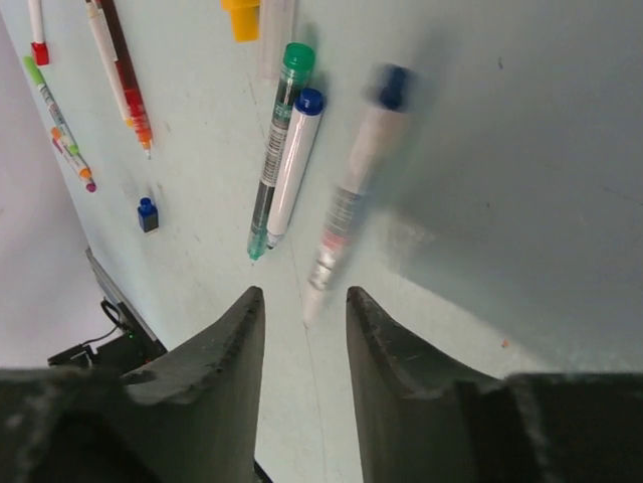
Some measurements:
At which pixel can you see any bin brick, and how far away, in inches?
not in the image
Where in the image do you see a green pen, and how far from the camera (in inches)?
(278,151), 7 in
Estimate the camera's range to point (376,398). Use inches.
3 in
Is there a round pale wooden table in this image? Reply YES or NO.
NO
